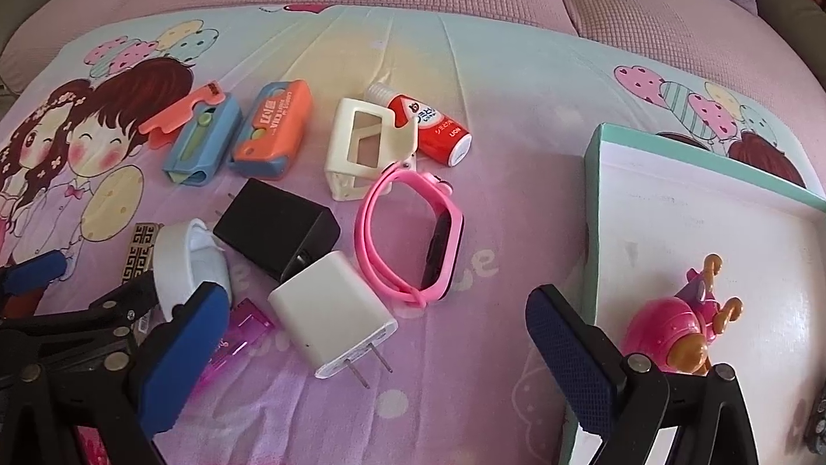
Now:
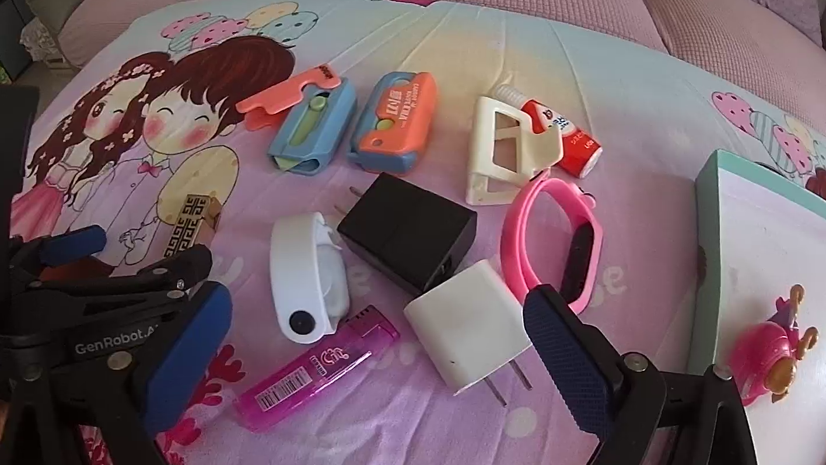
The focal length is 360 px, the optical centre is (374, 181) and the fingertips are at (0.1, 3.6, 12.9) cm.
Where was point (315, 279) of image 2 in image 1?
[188, 279]
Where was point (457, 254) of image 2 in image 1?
[315, 247]
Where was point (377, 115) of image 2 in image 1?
[253, 126]
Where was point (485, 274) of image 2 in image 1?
[336, 263]
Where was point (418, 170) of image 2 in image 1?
[291, 172]
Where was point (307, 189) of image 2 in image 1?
[197, 199]
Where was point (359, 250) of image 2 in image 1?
[234, 250]
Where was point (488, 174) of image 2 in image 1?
[342, 172]
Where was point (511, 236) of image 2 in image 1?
[359, 227]
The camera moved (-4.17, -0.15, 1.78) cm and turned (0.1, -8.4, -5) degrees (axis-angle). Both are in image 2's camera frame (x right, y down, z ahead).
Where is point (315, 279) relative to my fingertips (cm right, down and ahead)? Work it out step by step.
Match in image 1: (188, 279)
Lens distortion: too large to triangulate
Depth by eye ≈ 12.4 cm
Right of the camera = (x - centre x) · depth / focal length = (315 - 374) · 12.4 / 360 = -2.0 cm
Down from the camera = (y - centre y) · depth / focal length = (279 - 181) · 12.4 / 360 = 3.4 cm
Offset = (right, down, depth) - fingertips = (-2.0, 3.4, 12.4) - (0.1, 3.6, 12.9) = (-2.1, -0.2, -0.5) cm
Between the fingers? maybe
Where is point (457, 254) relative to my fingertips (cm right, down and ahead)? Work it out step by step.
Match in image 1: (315, 247)
Lens distortion: small
With the camera's turn undone = (315, 247) rotated by (-0.1, 8.4, 5) degrees = (363, 244)
Disparity in x = 363 - 457 = -94 px
Pixels from centre = 363 - 374 = -11 px
Depth = (focal length · move right - pixels from centre · move ahead) / disparity = (360 · (-4.17) - (-11) · 1.78) / (-94) = (-1501.2 - (-19.58)) / (-94) = -1481.62 / (-94) = 15.8 cm
Right of the camera = (x - centre x) · depth / focal length = (457 - 374) · 15.8 / 360 = 3.6 cm
Down from the camera = (y - centre y) · depth / focal length = (254 - 181) · 15.8 / 360 = 3.2 cm
Offset = (right, down, depth) - fingertips = (3.6, 3.2, 15.8) - (0.1, 3.6, 12.9) = (3.5, -0.4, 2.9) cm
Between the fingers? no
